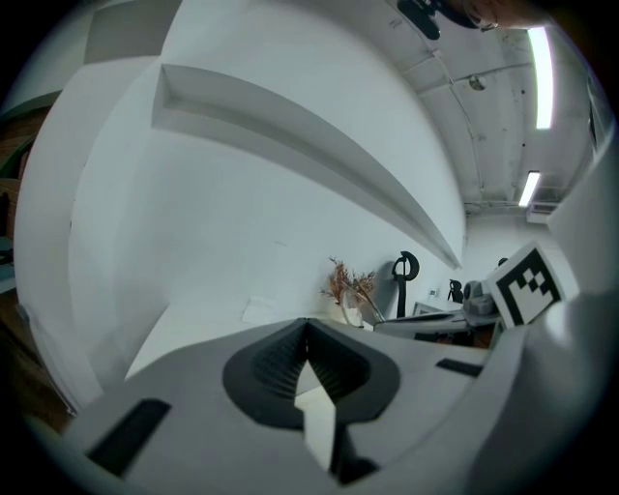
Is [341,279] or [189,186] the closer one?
[189,186]

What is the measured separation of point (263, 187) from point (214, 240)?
9.62 inches

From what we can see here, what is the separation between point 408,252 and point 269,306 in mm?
772

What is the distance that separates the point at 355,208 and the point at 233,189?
55.3cm

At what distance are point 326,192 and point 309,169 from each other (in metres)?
0.12

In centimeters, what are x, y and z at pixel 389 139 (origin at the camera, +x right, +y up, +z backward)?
(40.6, 55.0, -58.7)

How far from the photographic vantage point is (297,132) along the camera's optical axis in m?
0.48

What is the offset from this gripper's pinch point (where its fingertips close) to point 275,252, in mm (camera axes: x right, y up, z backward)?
(-132, 34, -411)

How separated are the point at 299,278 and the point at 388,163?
2.180 ft

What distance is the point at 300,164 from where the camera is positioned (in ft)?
1.76

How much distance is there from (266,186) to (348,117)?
420 millimetres

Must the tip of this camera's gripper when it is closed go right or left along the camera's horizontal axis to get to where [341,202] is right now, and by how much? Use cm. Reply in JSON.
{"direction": "right", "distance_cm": 14.4}

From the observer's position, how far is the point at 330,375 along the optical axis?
75 mm

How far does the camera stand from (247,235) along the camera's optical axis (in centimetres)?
46.7

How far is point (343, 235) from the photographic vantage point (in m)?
0.68

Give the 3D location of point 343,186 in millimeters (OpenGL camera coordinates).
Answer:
(164, 294, -655)

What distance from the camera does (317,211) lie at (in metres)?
0.59

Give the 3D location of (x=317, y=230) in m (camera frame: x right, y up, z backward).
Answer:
(0.035, 0.071, -0.602)

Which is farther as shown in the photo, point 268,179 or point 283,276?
point 283,276

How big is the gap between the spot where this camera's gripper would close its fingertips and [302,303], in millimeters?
518

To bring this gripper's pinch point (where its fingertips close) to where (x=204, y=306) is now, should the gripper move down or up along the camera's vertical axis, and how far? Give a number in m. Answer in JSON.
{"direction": "down", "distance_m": 0.146}

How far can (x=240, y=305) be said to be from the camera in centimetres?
46.8

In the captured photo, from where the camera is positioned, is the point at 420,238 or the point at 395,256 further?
the point at 420,238

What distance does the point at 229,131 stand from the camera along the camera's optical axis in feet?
1.28

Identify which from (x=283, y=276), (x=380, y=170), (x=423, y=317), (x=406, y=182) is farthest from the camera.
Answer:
(x=406, y=182)

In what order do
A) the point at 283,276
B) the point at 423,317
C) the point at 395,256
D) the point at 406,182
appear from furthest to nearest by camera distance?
the point at 395,256, the point at 406,182, the point at 283,276, the point at 423,317

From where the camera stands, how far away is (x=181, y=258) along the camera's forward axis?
36.8 centimetres
